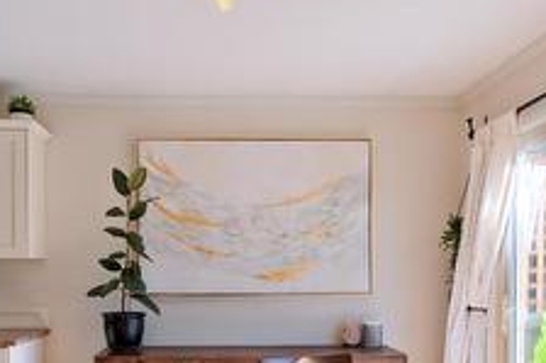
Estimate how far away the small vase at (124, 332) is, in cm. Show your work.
Edge pixels: (103, 331), (145, 331)
True size ≈ 23.9 cm
Apparent size = 145 - 103 = 42 px
Focal length ≈ 680 px
Distance = focal length × true size / apparent size = 680 × 23.9 / 42 = 387.0 cm
